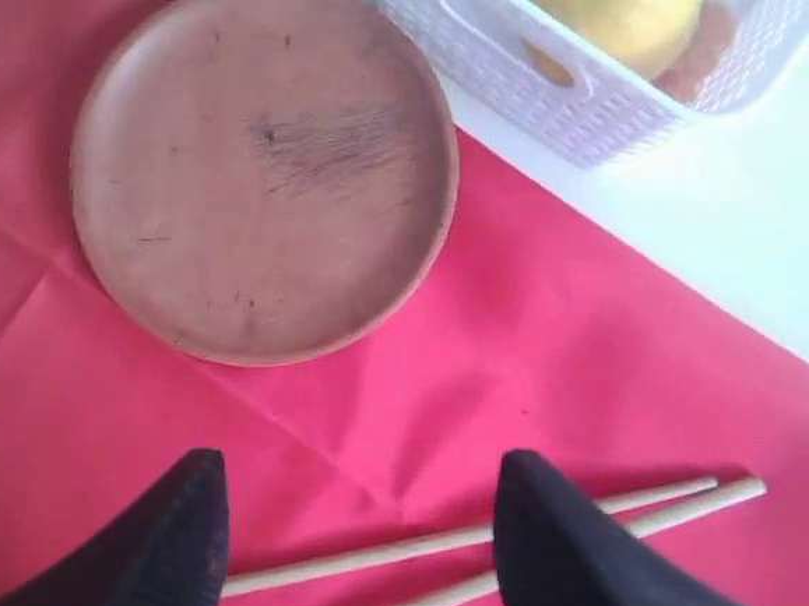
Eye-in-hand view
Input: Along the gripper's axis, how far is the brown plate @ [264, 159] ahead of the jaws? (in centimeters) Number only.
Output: 18.2
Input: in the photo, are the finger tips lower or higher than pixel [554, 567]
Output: higher
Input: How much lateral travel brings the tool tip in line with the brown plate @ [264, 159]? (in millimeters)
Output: 38 left
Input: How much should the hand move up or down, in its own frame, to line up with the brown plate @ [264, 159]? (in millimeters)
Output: 33 up
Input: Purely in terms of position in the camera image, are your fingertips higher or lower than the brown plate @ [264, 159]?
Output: lower
